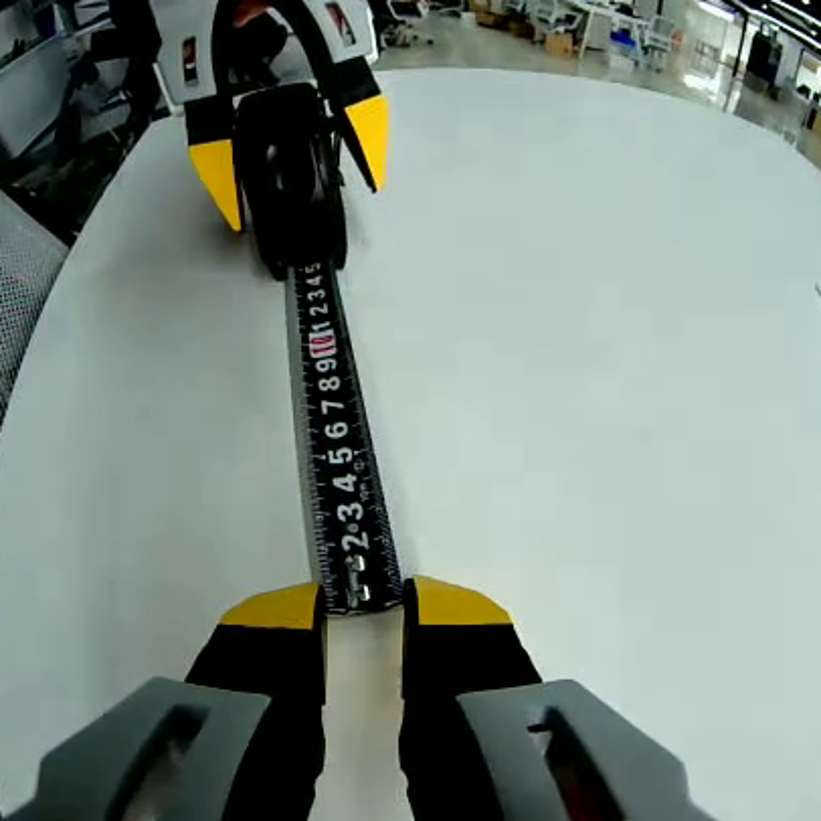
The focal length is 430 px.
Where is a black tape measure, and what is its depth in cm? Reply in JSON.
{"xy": [358, 573], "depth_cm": 11.3}
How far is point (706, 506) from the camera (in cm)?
12.3
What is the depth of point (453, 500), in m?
0.139
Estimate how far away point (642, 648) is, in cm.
10.0
